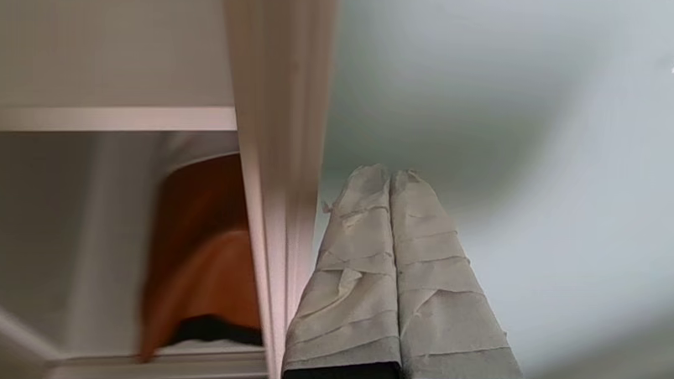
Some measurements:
In this image, the depth of point (x=182, y=352) is roughly 64.6 centimeters.
The distance between the lens and point (x=51, y=13) is 25.2 centimeters.
From the lens, point (x=101, y=282) is about 61.0 centimeters away.
The camera is separated from point (x=134, y=83) by 23.4 centimeters.
